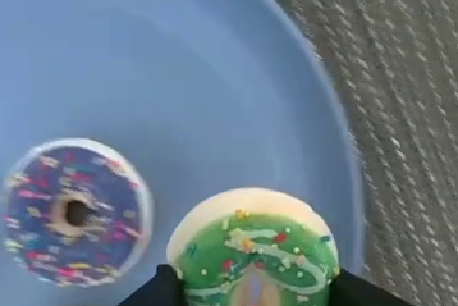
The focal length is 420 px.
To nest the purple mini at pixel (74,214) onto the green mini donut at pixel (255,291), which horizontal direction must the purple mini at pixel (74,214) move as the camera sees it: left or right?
right

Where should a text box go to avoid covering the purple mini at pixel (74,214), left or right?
right

